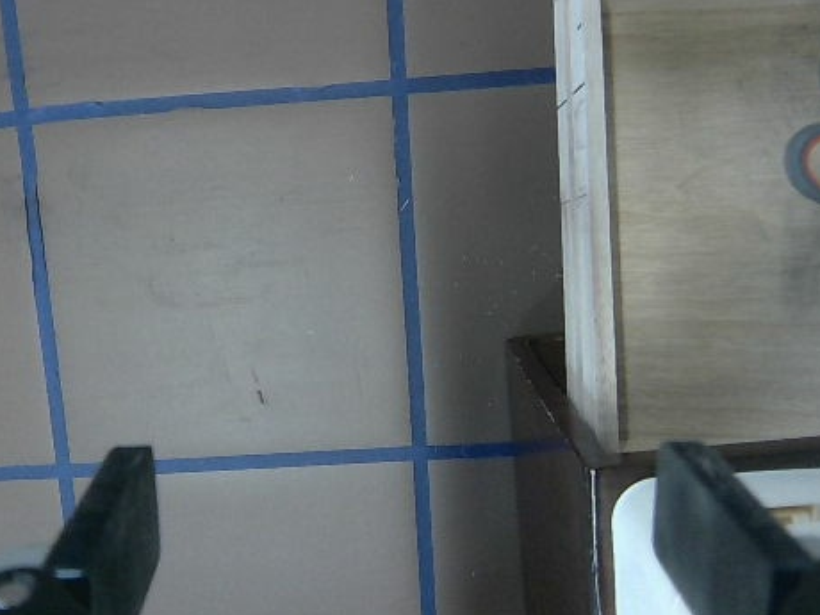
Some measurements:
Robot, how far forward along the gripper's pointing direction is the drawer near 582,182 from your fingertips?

8.7 inches

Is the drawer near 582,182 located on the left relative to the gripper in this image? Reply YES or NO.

NO

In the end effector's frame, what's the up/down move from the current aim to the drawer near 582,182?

Up: 1.0 inches

